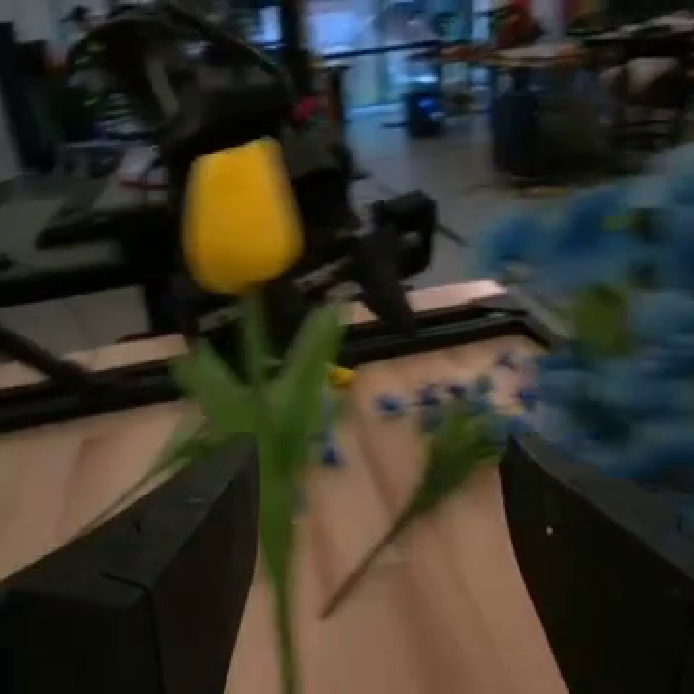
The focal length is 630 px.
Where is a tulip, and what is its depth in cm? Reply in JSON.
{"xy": [240, 213], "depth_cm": 21.6}
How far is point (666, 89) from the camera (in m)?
4.072
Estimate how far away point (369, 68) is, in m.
5.375
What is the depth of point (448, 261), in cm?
315.6
